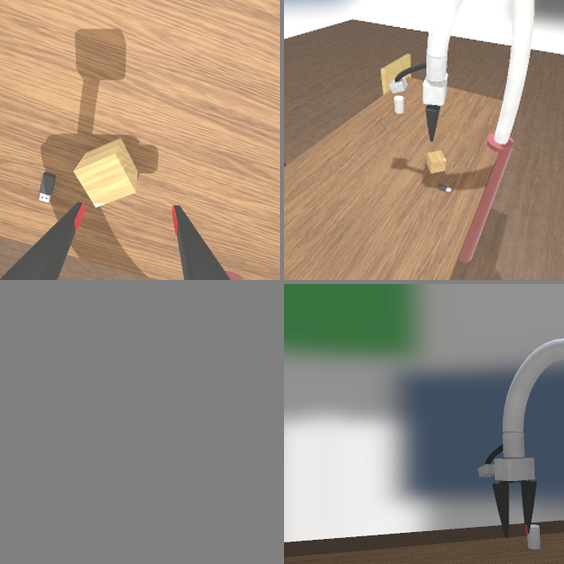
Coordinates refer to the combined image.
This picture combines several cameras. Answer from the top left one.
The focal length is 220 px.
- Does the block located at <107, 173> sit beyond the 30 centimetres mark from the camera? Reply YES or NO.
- NO.
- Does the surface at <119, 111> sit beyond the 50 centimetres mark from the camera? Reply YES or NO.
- NO.
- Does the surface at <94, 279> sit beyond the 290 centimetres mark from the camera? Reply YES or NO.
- NO.
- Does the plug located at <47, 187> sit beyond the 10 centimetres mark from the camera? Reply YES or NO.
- YES.
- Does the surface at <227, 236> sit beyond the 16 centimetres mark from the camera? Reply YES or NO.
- YES.
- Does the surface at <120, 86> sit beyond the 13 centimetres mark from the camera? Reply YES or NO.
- YES.
